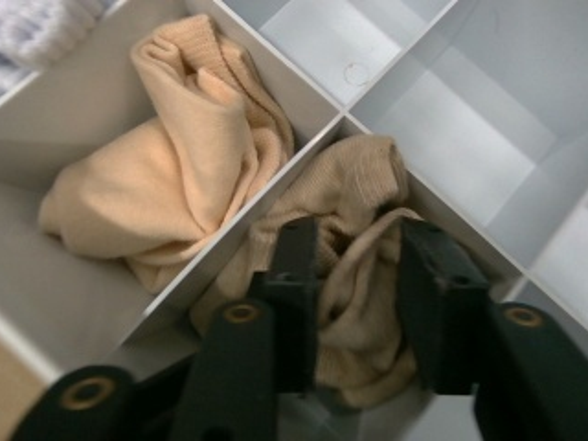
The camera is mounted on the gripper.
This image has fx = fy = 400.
[request] Estimate how far from the lens pixel (74, 155) is. Reply in plain English.
[reply] Somewhere near 13.0 centimeters.
[request] Depth reading at pixel (61, 344)? Reply in plain English.
[reply] Depth: 7.9 centimeters.
[request] Which object has the greater depth, pixel (298, 127) or pixel (451, 100)? Reply in plain English.
[reply] Pixel (451, 100).
[request] Report the point-to-point distance between pixel (293, 342) and pixel (74, 76). Reply in plain English.
[reply] 9.2 centimeters
